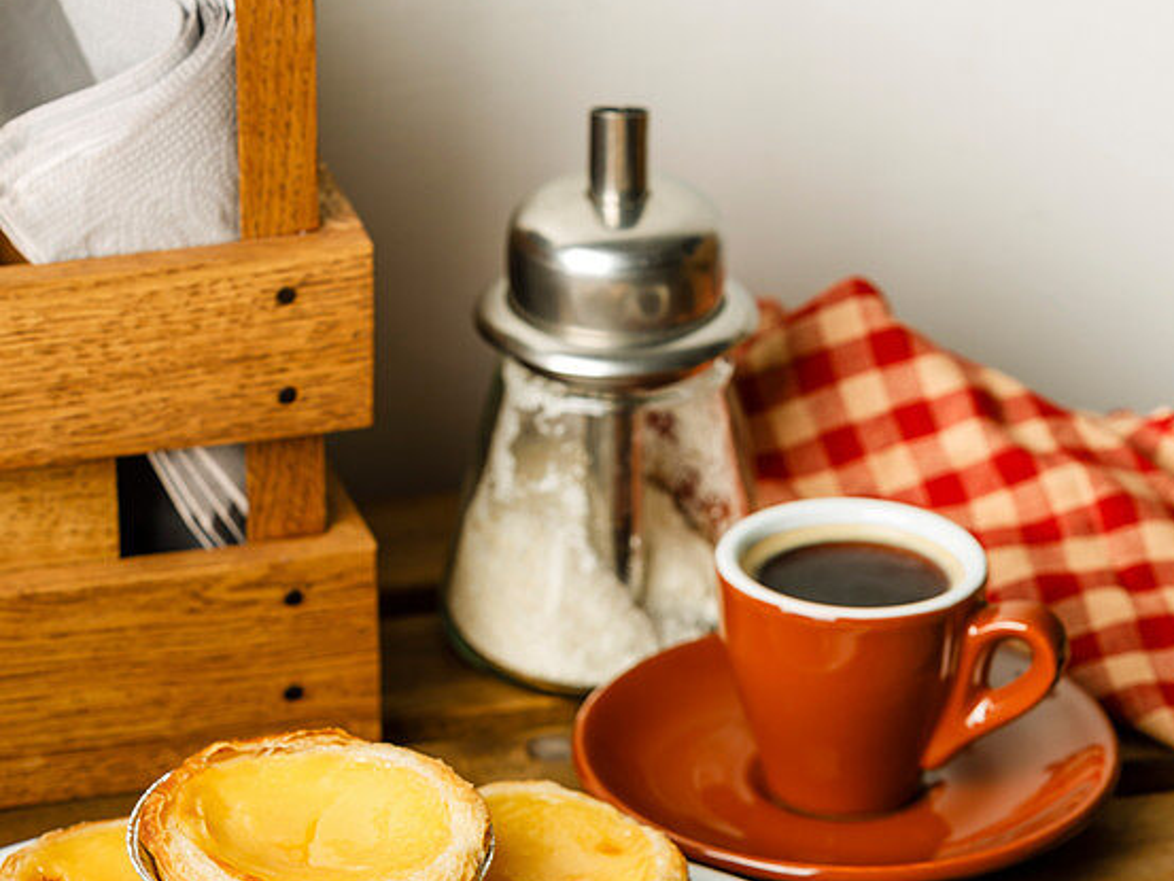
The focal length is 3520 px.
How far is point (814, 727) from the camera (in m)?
0.861
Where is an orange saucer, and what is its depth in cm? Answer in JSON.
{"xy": [746, 831], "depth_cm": 86.8}
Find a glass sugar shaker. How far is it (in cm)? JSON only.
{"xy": [603, 427], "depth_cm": 91.5}
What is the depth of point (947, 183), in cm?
112.9
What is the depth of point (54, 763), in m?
0.867
